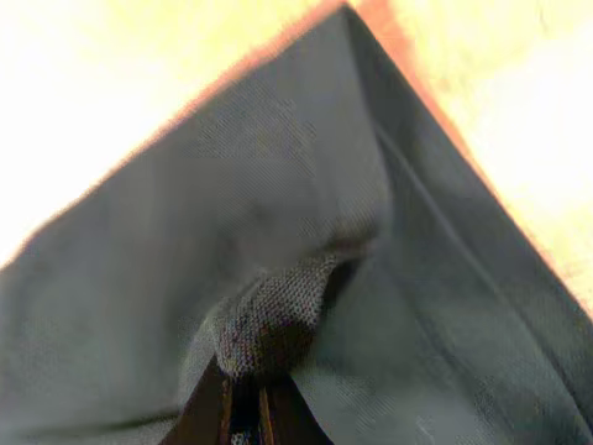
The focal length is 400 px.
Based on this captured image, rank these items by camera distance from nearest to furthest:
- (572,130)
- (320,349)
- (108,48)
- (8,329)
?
1. (572,130)
2. (320,349)
3. (108,48)
4. (8,329)

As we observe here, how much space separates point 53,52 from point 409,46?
13.3 cm

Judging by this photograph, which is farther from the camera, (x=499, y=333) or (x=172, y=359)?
(x=172, y=359)

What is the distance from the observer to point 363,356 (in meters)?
0.112

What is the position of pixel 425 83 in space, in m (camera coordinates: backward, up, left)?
(-0.102, 0.034, -0.031)

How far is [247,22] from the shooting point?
0.382 feet

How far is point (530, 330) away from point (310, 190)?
62 mm

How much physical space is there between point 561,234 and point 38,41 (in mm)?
187

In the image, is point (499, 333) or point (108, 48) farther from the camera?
point (108, 48)

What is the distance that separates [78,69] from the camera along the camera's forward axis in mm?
143

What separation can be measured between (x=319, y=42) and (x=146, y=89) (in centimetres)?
6.3

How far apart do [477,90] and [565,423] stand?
7.9cm

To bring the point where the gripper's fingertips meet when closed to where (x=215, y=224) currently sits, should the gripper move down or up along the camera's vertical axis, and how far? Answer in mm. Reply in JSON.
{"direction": "up", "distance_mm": 34}

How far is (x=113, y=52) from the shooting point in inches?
5.36

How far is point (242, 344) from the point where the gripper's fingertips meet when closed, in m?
0.013

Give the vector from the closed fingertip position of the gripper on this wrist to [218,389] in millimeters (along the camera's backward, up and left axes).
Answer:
(24, 5, 3)

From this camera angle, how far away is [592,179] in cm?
9.3

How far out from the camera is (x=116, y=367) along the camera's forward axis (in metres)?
0.149

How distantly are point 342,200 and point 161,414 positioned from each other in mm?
110

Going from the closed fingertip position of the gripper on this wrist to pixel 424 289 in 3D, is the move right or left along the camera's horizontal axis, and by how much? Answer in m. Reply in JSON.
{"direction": "right", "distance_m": 0.042}

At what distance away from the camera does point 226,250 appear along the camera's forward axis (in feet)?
0.408

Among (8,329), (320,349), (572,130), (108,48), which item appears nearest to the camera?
(572,130)

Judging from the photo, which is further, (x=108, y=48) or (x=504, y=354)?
(x=108, y=48)

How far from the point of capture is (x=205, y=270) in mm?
127

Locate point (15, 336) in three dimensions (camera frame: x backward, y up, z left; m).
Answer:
(-0.167, -0.052, 0.127)

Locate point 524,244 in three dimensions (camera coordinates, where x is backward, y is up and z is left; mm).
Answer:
(-97, -5, -51)

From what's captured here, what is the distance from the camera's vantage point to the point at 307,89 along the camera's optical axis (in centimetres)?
10.9
